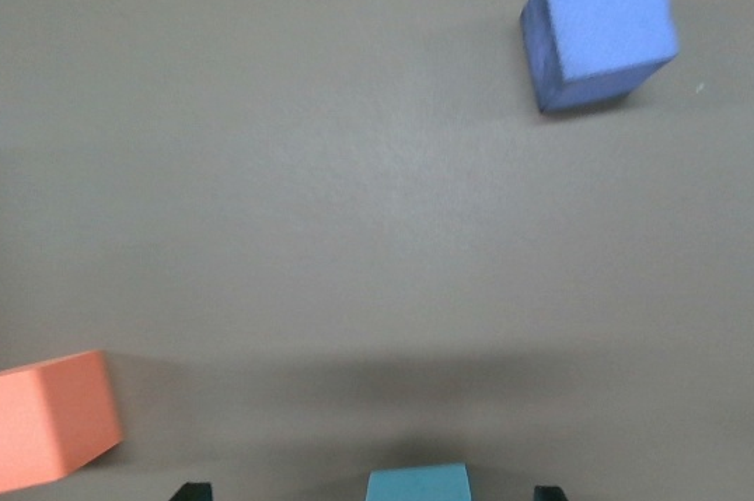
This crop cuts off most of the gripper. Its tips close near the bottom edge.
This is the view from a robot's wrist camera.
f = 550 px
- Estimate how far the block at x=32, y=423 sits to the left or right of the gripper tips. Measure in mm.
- Roughly 190 mm left for the block at x=32, y=423.
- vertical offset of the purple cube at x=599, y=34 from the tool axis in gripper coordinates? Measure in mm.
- It's 183 mm up in the gripper's frame.
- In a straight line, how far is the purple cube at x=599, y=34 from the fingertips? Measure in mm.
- The gap is 245 mm.
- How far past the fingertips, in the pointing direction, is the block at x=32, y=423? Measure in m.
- 0.120 m from the fingertips.
